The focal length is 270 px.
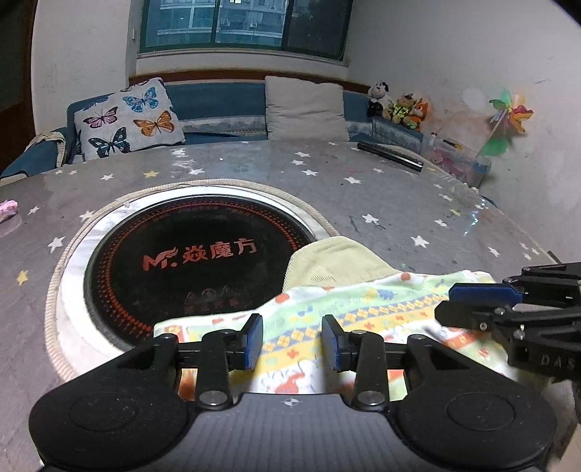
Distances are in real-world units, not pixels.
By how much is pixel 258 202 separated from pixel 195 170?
132 mm

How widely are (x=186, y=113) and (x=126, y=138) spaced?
1.592 feet

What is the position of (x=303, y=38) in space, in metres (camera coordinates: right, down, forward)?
(0.114, -2.187, 2.083)

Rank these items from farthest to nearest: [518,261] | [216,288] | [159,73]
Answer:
1. [159,73]
2. [518,261]
3. [216,288]

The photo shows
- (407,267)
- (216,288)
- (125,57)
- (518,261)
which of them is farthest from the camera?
(125,57)

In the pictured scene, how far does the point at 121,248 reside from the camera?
23.8 centimetres

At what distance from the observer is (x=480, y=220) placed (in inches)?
15.77

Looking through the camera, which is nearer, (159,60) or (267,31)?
(159,60)

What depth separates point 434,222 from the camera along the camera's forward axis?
35.8 centimetres

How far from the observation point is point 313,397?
63mm

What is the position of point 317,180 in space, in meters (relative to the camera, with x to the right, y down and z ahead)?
(0.038, -0.114, 0.403)

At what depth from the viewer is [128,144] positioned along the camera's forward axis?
3.762ft

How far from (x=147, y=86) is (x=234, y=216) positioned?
5.021ft

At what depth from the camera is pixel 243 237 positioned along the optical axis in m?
0.278

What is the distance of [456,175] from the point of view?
1315 mm

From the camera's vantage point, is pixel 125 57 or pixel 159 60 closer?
pixel 125 57

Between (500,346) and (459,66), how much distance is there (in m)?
1.984

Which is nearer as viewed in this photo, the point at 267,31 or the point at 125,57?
the point at 125,57

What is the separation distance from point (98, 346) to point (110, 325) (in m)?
0.022

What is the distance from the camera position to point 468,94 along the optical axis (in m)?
1.269

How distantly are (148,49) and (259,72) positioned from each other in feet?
3.600

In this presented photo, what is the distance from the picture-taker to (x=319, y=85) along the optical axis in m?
1.631

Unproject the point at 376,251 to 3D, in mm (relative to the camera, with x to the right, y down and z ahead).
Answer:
(90, -4, 281)
